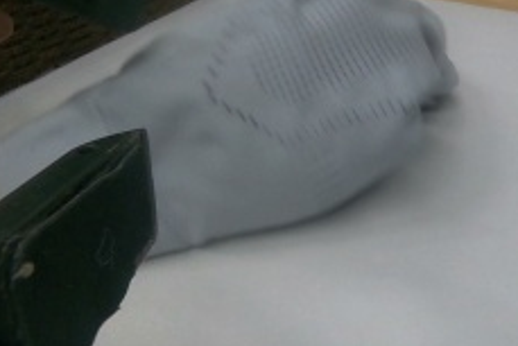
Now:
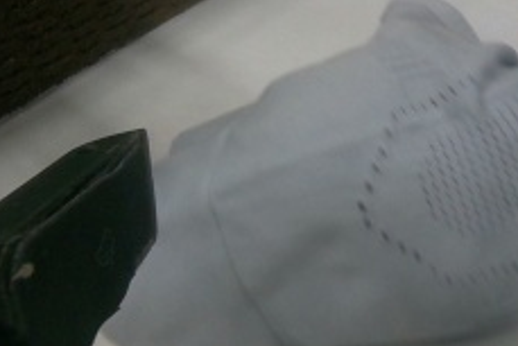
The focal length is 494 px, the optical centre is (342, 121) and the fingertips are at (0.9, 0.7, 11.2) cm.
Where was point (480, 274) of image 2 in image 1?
[304, 132]
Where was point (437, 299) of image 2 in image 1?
[275, 156]
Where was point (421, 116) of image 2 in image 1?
[253, 21]
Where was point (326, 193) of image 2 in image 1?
[180, 77]
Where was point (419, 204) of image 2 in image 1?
[251, 80]
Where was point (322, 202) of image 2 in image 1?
[177, 84]
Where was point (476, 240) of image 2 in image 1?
[296, 104]
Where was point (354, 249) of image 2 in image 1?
[203, 120]
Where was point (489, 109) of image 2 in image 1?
[303, 12]
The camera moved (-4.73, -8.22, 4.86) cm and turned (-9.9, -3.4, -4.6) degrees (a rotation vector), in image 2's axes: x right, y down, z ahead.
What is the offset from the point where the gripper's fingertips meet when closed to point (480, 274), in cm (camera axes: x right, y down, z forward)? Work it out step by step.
In image 1: (304, 132)
Lens distortion: small
With the camera's turn undone = (304, 132) rotated by (9.9, 3.4, 4.6) degrees = (336, 44)
Parallax in y = 44 - 274 = -230 px
Pixels from centre = 44 - 121 = -77 px
Depth = (focal length * move down - pixels from centre * move ahead) / parallax = (494 * (-8.22) - (-77) * 4.86) / (-230) = (-4060.68 - (-374.22)) / (-230) = -3686.46 / (-230) = 16.0 cm
Right of the camera = (x - centre x) * depth / focal length = (480 - 342) * 16.0 / 494 = 4.5 cm
Down from the camera = (y - centre y) * depth / focal length = (274 - 121) * 16.0 / 494 = 5.0 cm
From the fingertips = (right, down, depth) - fingertips = (4.5, 5.0, 16.0) - (0.9, 0.7, 11.2) = (3.6, 4.3, 4.8) cm
Between the fingers? no
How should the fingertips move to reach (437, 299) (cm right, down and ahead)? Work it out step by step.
In image 1: (275, 156)
Lens distortion: small
With the camera's turn undone = (275, 156) rotated by (9.9, 3.4, 4.6) degrees = (305, 66)
Parallax in y = 66 - 299 = -233 px
Pixels from centre = 66 - 121 = -55 px
Depth = (focal length * move down - pixels from centre * move ahead) / parallax = (494 * (-8.22) - (-55) * 4.86) / (-233) = (-4060.68 - (-267.3)) / (-233) = -3793.38 / (-233) = 16.3 cm
Right of the camera = (x - centre x) * depth / focal length = (437 - 342) * 16.3 / 494 = 3.1 cm
Down from the camera = (y - centre y) * depth / focal length = (299 - 121) * 16.3 / 494 = 5.9 cm
From the fingertips = (right, down, depth) - fingertips = (3.1, 5.9, 16.3) - (0.9, 0.7, 11.2) = (2.2, 5.2, 5.1) cm
Between the fingers? no
